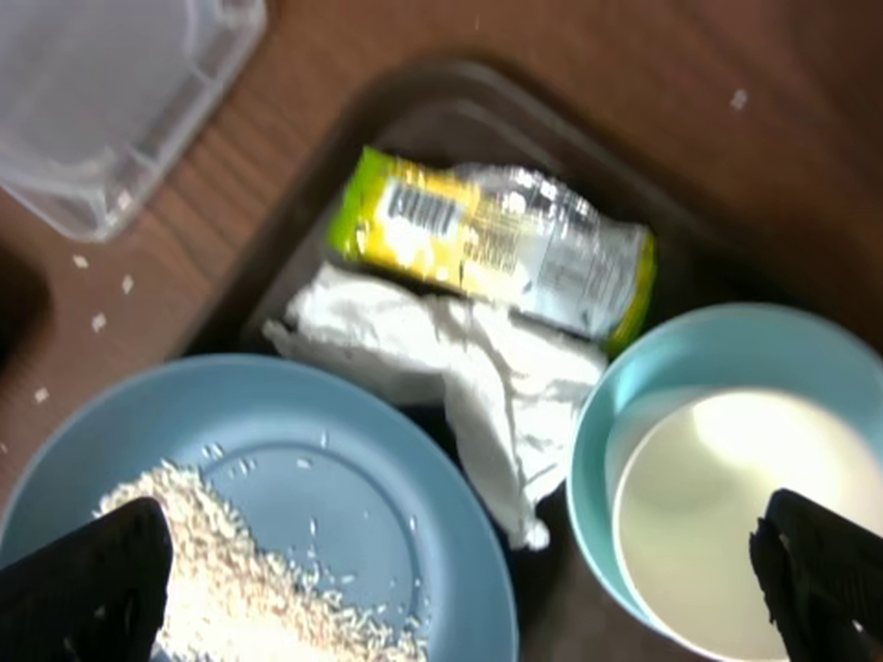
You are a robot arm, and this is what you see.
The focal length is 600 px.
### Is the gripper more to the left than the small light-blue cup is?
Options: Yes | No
Yes

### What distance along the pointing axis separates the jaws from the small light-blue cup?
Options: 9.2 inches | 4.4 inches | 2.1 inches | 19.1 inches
4.4 inches

